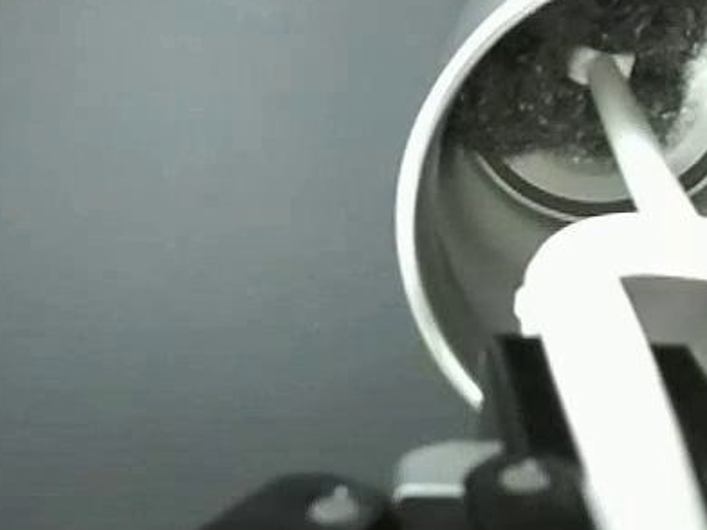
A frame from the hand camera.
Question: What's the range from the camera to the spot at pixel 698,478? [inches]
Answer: 5.4 in

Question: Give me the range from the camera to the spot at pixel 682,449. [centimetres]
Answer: 14.2 cm

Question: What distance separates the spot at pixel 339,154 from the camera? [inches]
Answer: 17.1 in

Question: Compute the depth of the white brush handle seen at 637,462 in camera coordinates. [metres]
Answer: 0.139 m

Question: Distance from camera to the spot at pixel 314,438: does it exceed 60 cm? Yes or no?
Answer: no

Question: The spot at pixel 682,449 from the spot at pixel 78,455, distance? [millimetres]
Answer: 361 mm

